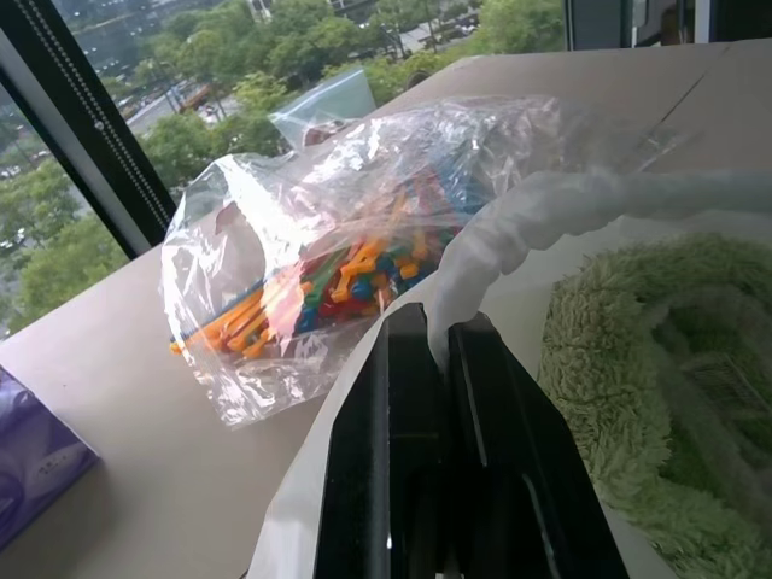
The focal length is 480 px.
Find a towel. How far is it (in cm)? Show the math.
Position in the image: (651, 363)
Edge pixels: (654, 244), (654, 548)
Span in the image = 548 - 244 = 304 px
Actual span ≈ 6.2 cm
Distance = focal length × actual span / span in the image = 480 × 6.2 / 304 = 9.8 cm
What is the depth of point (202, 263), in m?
0.32
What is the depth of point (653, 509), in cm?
9.1
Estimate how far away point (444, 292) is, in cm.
8.4
